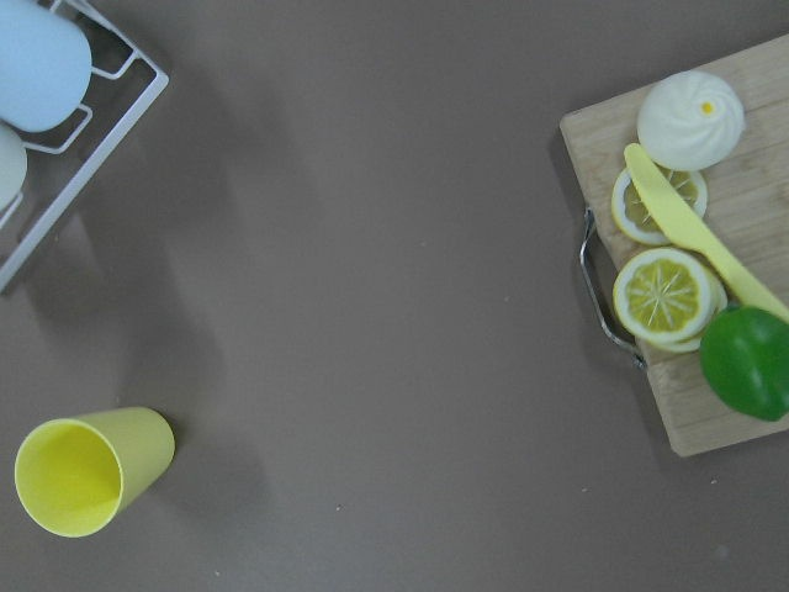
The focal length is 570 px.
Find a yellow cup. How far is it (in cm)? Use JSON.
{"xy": [83, 468], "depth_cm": 39.3}
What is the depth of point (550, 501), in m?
0.383
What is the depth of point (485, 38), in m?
0.386
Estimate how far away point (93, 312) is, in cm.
42.8
